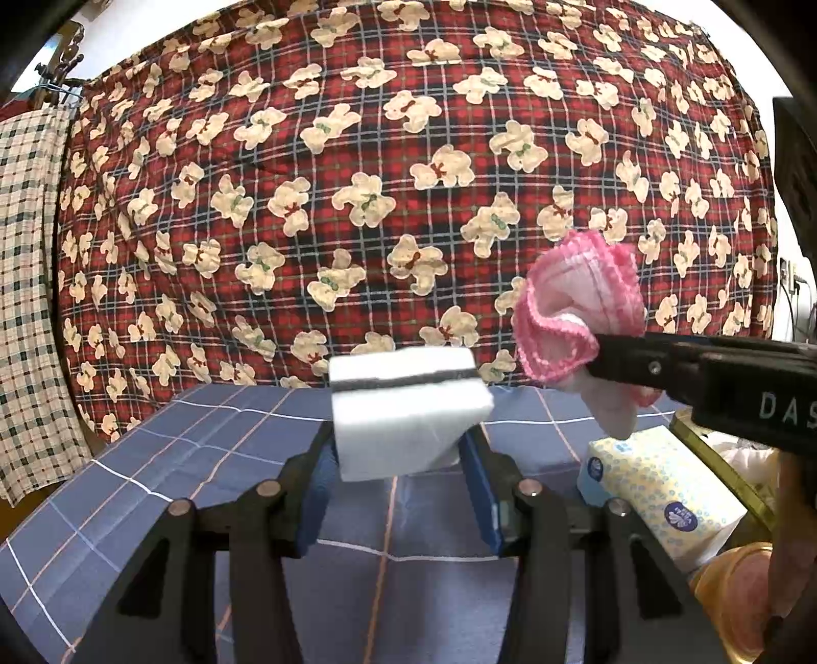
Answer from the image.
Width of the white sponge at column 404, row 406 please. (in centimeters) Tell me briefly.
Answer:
About 5.1 cm, judging by the image.
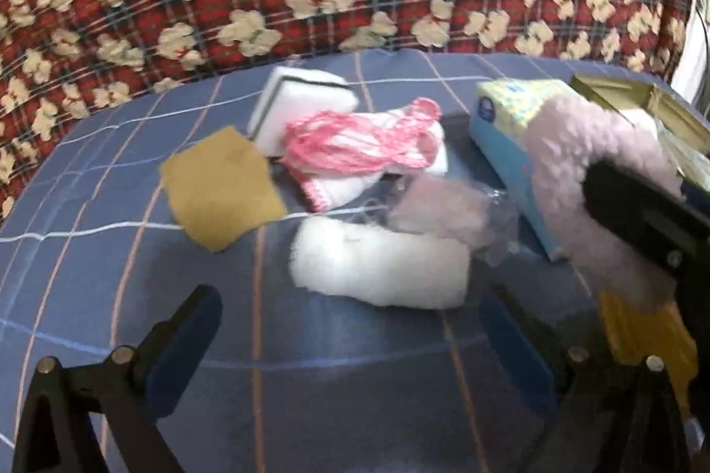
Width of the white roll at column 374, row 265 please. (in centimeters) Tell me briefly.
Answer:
About 3.4 cm, judging by the image.
